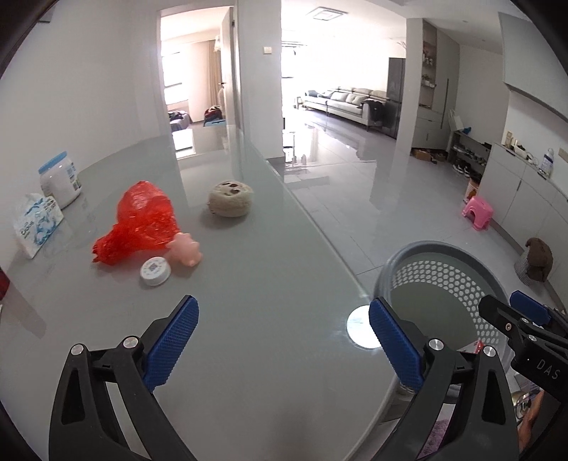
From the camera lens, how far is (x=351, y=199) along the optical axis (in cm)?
180.1

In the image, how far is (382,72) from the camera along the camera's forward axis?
323.8 cm

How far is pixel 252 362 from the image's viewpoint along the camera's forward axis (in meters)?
0.167

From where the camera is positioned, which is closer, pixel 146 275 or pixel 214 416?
pixel 214 416

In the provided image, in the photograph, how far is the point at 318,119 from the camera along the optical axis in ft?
15.077

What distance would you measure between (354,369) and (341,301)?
7.5 centimetres

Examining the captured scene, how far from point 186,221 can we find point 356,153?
9.707 ft

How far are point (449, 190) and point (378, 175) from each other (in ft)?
3.187

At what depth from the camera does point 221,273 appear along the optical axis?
9.65 inches

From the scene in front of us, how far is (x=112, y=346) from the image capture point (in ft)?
0.519

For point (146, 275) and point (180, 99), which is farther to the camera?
point (180, 99)

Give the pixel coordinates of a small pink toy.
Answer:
(185, 248)

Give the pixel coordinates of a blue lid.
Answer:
[53, 162]

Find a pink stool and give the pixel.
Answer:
(478, 213)

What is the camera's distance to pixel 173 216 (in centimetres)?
30.2

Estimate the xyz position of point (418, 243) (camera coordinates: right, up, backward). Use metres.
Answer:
(0.218, -0.009, -0.306)

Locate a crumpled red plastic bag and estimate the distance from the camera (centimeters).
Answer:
(142, 223), 23.7 centimeters

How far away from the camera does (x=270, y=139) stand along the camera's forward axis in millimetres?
2236

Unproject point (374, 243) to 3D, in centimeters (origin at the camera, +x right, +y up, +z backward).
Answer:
(60.6, -4.0, -138.1)

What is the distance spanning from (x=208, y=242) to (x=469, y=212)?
235.4cm

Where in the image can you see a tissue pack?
[37, 223]

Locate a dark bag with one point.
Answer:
[536,259]

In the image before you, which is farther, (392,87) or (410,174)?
(392,87)
